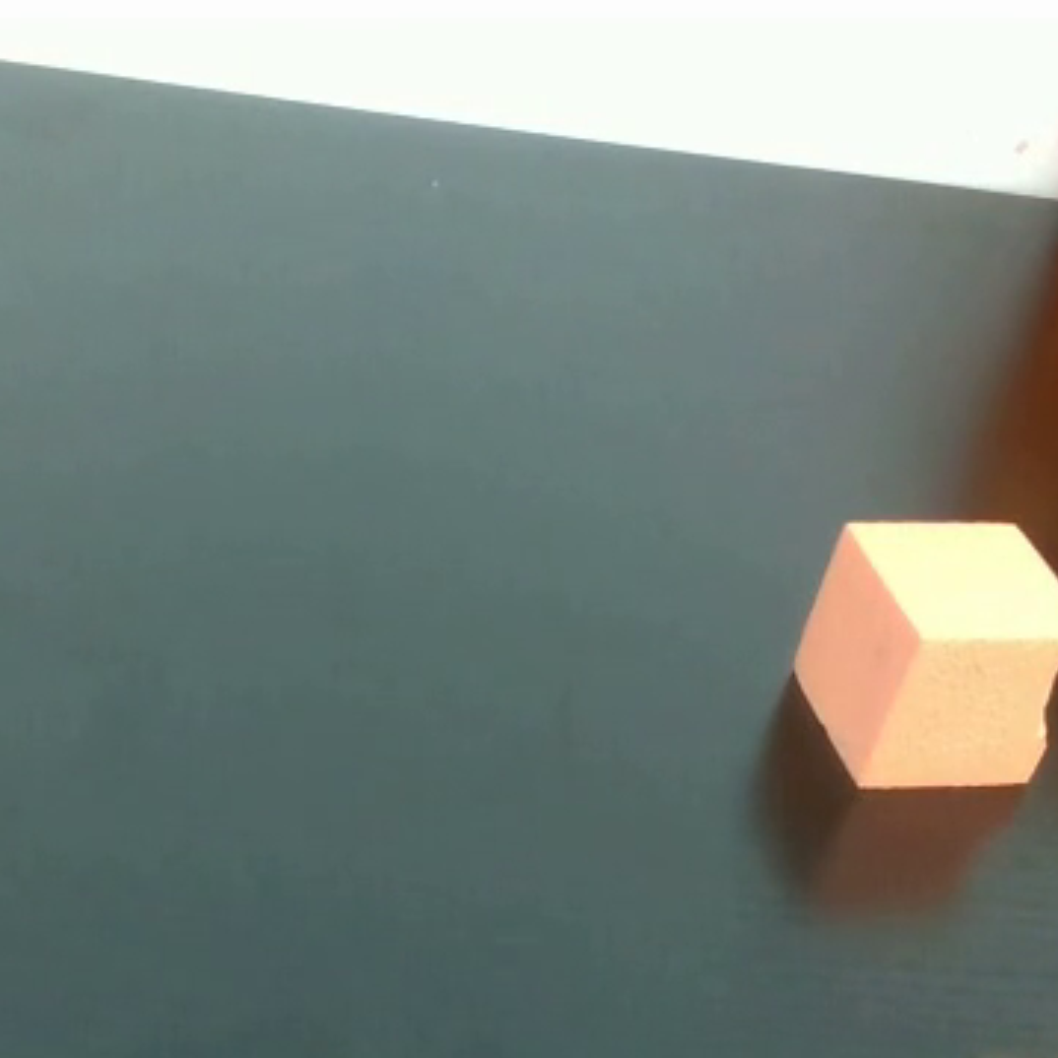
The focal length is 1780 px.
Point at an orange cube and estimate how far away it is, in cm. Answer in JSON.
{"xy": [941, 636], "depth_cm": 32.4}
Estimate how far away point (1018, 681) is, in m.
0.334
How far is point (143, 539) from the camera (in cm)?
37.7
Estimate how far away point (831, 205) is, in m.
0.566
